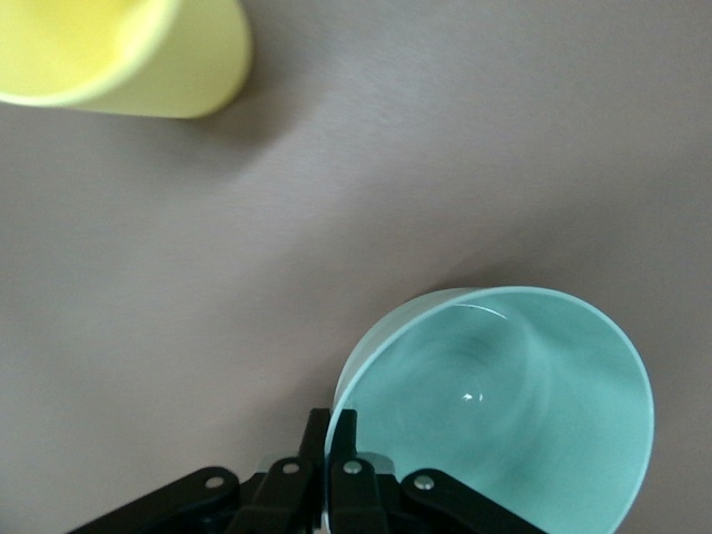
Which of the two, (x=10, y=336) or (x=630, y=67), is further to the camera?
(x=10, y=336)

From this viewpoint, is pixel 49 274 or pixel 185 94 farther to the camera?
pixel 49 274

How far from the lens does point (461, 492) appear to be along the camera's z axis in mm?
106

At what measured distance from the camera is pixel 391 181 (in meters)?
0.179

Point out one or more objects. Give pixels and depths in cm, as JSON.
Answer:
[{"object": "bowl", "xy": [501, 413], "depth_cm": 20.0}]

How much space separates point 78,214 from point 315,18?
0.131 meters

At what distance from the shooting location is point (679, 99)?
16.7 cm

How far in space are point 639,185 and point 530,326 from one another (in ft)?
0.238

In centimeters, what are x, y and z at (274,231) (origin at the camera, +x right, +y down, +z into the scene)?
(-3.7, -1.7, 18.6)

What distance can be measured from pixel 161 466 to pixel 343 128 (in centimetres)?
18.5

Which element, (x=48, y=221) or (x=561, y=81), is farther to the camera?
(x=48, y=221)

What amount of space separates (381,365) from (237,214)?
9.2 centimetres

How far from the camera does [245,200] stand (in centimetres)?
18.3

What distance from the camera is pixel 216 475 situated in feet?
0.364

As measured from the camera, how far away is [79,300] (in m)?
0.196

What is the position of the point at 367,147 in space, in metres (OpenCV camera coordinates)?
(0.003, -0.051, 0.177)

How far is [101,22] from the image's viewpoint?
149 millimetres

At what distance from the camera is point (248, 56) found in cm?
17.0
